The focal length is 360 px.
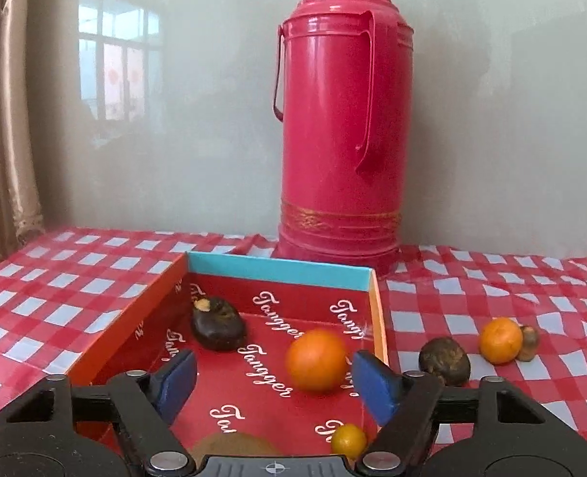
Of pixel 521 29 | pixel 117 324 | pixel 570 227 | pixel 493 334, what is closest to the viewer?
pixel 117 324

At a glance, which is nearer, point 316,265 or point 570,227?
point 316,265

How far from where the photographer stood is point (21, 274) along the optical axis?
365mm

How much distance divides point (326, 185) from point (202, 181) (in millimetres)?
241

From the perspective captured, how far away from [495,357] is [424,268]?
0.174 meters

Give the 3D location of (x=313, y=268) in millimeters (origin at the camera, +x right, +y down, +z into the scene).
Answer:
(16, 24, 296)

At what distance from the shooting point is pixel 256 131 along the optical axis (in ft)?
1.627

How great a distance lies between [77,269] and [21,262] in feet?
0.368

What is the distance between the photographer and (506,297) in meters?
0.339

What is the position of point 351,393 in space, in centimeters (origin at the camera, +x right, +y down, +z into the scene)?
(4.1, 10.5, 22.9)

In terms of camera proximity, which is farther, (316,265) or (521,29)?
(521,29)

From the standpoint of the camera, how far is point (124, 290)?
34.8 cm

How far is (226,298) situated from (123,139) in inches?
14.29

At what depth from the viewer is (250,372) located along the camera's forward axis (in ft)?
0.811

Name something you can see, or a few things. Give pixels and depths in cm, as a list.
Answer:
- red box (278,267): 30.2 cm

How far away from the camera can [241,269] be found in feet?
1.005

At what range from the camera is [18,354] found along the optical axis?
0.232 meters

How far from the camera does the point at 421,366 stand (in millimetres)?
240
